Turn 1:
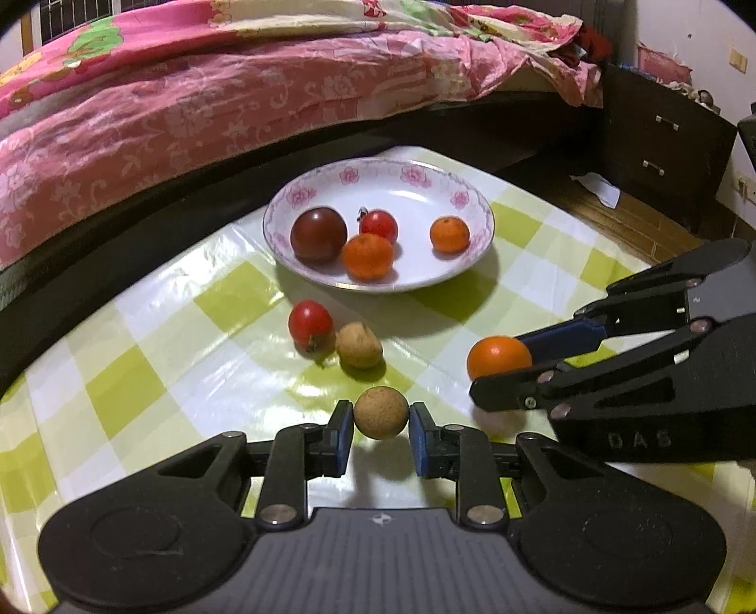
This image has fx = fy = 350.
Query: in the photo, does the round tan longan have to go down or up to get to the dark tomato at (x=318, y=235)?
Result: Up
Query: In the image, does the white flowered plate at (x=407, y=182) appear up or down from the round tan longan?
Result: Up
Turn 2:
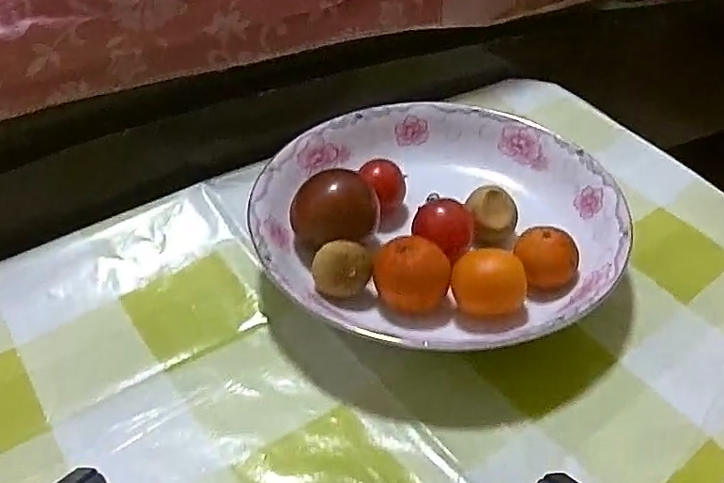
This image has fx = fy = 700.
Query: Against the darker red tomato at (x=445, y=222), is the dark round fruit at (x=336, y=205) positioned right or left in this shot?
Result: Left
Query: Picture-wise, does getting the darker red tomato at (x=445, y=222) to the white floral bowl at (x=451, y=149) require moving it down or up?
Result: Up
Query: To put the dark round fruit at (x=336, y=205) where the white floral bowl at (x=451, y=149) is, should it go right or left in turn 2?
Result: Right
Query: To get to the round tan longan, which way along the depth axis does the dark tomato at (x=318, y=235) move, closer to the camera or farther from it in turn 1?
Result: Closer
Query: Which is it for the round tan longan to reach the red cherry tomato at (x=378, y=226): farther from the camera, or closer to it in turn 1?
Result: Farther
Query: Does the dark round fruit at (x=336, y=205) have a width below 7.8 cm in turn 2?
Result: Yes
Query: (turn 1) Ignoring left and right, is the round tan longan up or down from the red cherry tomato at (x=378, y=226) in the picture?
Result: Down
